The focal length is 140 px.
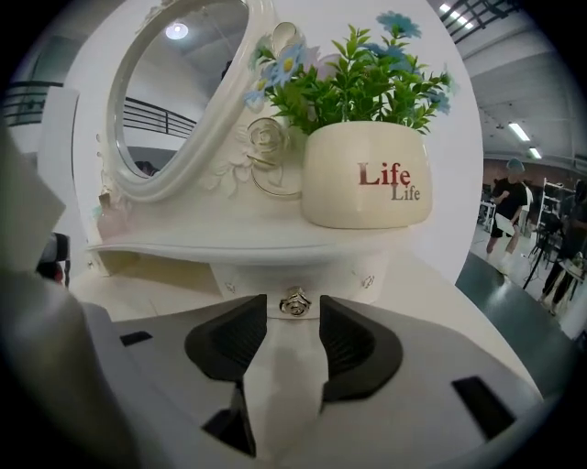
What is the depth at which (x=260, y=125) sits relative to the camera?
145 mm

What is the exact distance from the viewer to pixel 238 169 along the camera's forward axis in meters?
0.169

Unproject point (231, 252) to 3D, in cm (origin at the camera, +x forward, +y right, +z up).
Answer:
(8.4, -4.2, -1.3)

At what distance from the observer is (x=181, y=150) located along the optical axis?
0.155 meters

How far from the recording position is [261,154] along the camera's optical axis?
0.158 m

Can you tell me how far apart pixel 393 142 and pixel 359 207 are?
0.171 feet

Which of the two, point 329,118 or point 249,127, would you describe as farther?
point 249,127

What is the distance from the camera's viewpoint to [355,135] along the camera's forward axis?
7.7cm

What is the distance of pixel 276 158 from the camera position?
0.158m

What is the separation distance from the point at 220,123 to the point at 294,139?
108 millimetres

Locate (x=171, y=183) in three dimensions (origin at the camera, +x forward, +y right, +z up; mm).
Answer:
(175, -206, 81)

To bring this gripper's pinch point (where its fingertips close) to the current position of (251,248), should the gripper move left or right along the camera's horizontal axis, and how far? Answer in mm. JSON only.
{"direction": "left", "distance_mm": 21}

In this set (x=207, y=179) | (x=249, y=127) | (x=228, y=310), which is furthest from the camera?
(x=207, y=179)

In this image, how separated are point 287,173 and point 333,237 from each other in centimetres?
11.4

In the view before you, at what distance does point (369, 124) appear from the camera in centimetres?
7.3

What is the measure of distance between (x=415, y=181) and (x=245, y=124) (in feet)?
0.653

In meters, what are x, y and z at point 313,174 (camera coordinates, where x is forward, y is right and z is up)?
(0.099, 0.013, 0.043)

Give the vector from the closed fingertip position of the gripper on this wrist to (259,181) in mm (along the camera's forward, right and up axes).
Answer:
(66, -42, 120)

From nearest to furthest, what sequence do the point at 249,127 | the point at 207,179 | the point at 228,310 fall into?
the point at 228,310 → the point at 249,127 → the point at 207,179

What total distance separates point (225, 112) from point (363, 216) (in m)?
0.211

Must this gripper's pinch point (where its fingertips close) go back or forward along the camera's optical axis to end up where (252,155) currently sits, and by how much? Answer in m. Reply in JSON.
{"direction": "forward", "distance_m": 0.053}

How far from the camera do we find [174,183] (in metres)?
0.176

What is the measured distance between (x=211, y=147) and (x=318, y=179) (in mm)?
173

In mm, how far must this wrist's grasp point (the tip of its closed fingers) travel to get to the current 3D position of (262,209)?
122

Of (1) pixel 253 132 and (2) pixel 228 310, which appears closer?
(2) pixel 228 310

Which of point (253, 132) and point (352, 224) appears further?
point (253, 132)

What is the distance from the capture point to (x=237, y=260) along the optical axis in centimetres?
8.4
